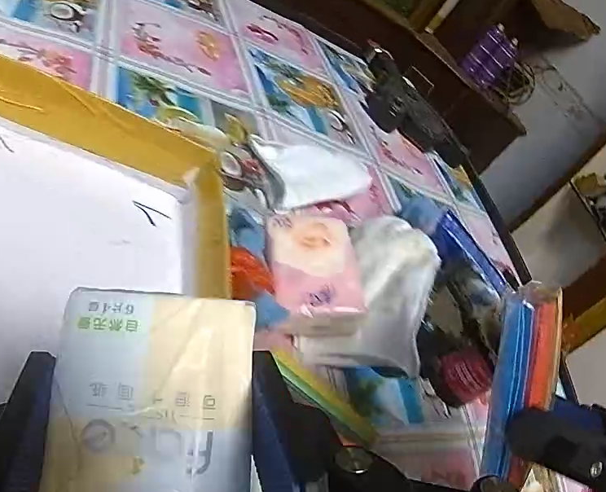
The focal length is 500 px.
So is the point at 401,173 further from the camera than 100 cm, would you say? no
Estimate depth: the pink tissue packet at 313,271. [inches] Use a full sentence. The pink tissue packet at 313,271 has a depth from the camera of 11.4 in.
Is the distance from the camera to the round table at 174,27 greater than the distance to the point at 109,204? yes
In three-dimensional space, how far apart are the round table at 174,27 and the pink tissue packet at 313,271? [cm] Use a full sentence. The distance from the round table at 174,27 to the pink tissue packet at 313,271 is 31.0 cm.
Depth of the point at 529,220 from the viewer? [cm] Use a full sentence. Looking through the camera, the point at 529,220 is about 148.1 cm away.
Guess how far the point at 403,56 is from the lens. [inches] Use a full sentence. The distance between the lens and the point at 403,56 is 61.1 in.
